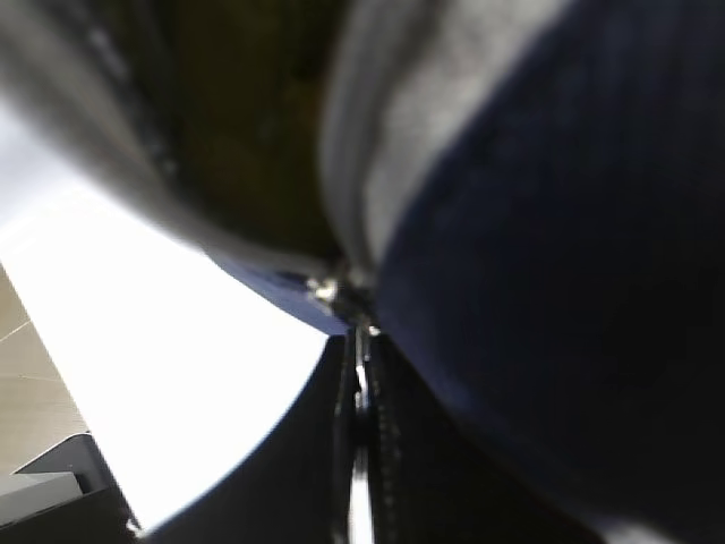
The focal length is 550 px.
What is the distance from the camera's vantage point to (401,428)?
81 millimetres

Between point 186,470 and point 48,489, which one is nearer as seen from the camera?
point 186,470

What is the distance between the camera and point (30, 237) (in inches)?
8.96

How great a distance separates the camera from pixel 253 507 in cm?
6.2

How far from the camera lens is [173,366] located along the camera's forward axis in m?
0.20

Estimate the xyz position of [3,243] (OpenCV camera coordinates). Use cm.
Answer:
(-14.6, -0.3, 22.7)

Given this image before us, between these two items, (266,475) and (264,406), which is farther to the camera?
(264,406)

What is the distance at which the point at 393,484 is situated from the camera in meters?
0.07

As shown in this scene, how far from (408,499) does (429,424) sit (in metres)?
0.02

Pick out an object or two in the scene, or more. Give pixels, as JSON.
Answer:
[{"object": "bag", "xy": [566, 285]}]

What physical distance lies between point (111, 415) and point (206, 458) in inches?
1.47

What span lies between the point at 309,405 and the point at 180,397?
0.13 meters

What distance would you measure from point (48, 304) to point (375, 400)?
0.573ft

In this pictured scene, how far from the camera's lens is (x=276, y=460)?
0.239ft

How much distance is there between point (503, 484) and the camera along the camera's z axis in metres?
0.07

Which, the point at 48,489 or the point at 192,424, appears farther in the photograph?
the point at 48,489

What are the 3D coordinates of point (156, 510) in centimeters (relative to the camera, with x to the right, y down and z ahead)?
(-6.8, 8.4, 18.2)

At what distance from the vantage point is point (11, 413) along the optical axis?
954mm
